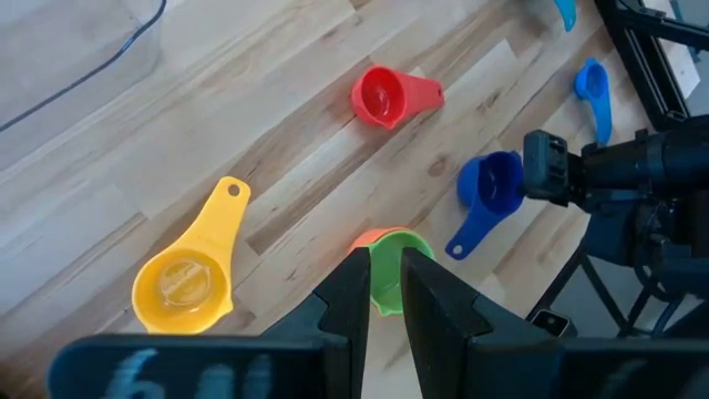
Question: From the camera's view, which side of the yellow cup at (183, 278) should you push, left or right, to slide it toward the green cup at (400, 238)?
Answer: left

Question: Want the yellow cup at (183, 278) farther from the image centre? Push it from which side, right or left?
Answer: right

Question: If the photo were flipped upside down, which of the red plastic cup at (392, 94) or the green cup at (400, 238) would end up nearer the bottom edge?
Answer: the red plastic cup

